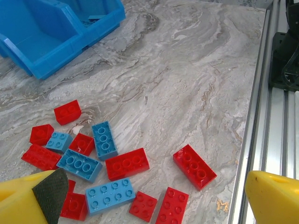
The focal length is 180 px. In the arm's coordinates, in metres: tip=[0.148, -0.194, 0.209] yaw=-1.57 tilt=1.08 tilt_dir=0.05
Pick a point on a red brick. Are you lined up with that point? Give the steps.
Red brick: at (195, 166)
Going straight down, the gripper lands at: (165, 220)
Gap right in the image ≈ 0.046 m
Gap up in the image ≈ 0.070 m
Image right, in the arm's axes = (cos(yaw), sin(yaw)) = (cos(-1.57), sin(-1.57)) = (0.001, -1.000)
Image up, in the arm's axes = (-sin(yaw), cos(yaw)) = (1.000, 0.001)
Move = gap right × image right + gap up × image up = 0.046 × (0.001, -1.000) + 0.070 × (1.000, 0.001) = (0.070, -0.046) m
Goal = tip + move = (0.148, -0.194) + (0.070, -0.046) = (0.218, -0.240) m
Length of the move = √(0.070² + (-0.046)²) = 0.084 m
Lined up (within 0.02 m)? 0.084 ≥ 0.02, so no
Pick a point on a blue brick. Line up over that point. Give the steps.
Blue brick: at (110, 195)
Going straight down, the gripper lands at: (165, 220)
Gap right in the image ≈ -0.075 m
Gap up in the image ≈ 0.028 m
Image right, in the arm's axes = (cos(yaw), sin(yaw)) = (cos(-1.57), sin(-1.57)) = (0.001, -1.000)
Image up, in the arm's axes = (-sin(yaw), cos(yaw)) = (1.000, 0.001)
Move = gap right × image right + gap up × image up = -0.075 × (0.001, -1.000) + 0.028 × (1.000, 0.001) = (0.028, 0.075) m
Goal = tip + move = (0.148, -0.194) + (0.028, 0.075) = (0.176, -0.119) m
Length of the move = √(0.028² + 0.075²) = 0.080 m
Lined up before the move (within 0.02 m)? 0.080 ≥ 0.02, so no
